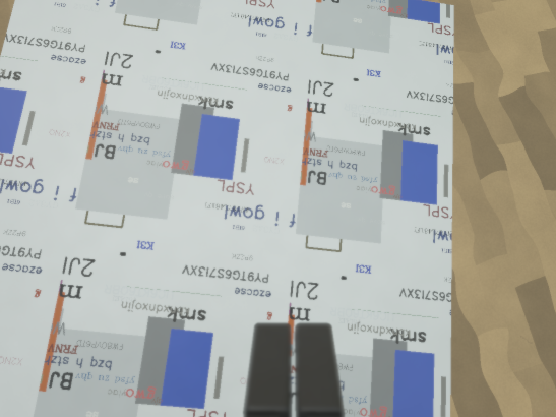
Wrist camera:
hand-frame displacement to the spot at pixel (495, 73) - right by 4.0 in, up by 2.2 in, forward by 5.7 in
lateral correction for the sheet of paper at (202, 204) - left
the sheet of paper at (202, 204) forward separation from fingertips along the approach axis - 3.6 in
